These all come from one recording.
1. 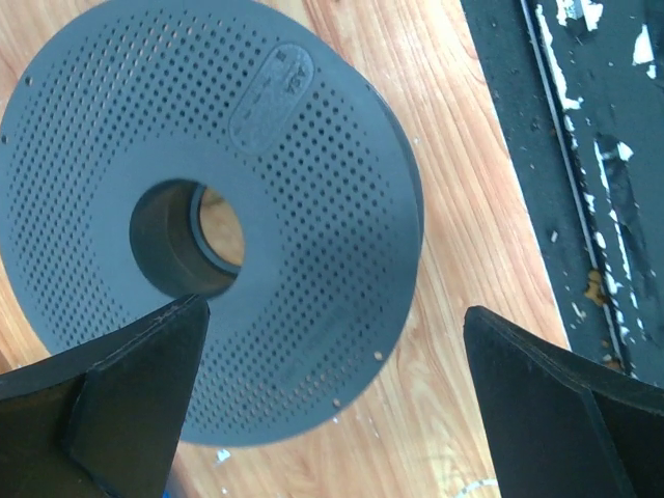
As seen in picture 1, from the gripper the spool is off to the left.
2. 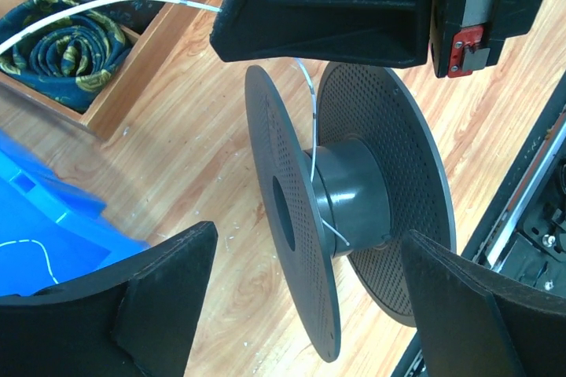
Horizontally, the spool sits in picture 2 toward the right.
